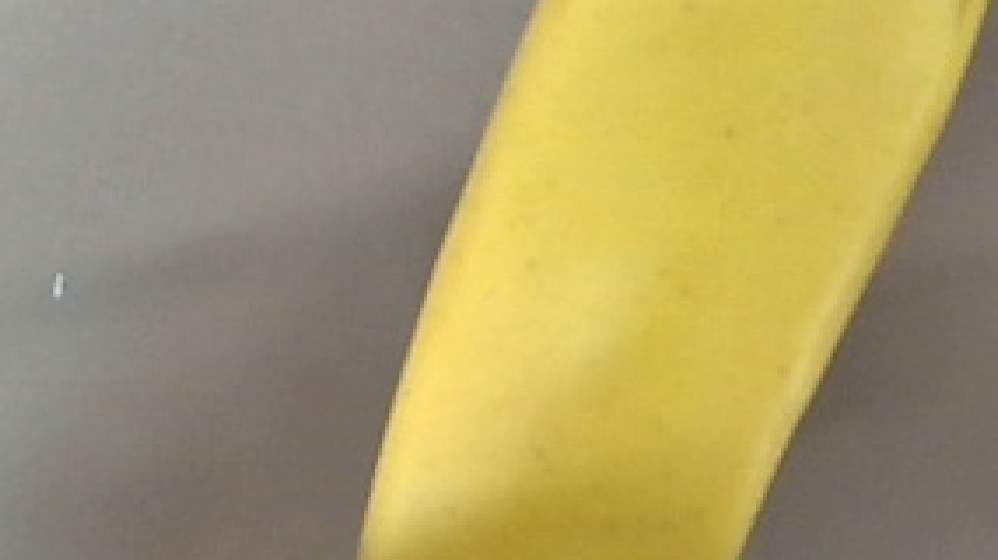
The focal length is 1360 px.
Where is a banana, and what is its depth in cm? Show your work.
Pixel: (744, 47)
Endpoints: (443, 251), (818, 379)
Size in the image = √((818 - 443)² + (379 - 251)²) = 396 px
Actual size ≈ 3.2 cm
Distance = focal length × actual size / size in the image = 1360 × 3.2 / 396 = 11.0 cm
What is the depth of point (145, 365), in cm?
25.6
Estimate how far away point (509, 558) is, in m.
0.111
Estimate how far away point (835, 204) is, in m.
0.106
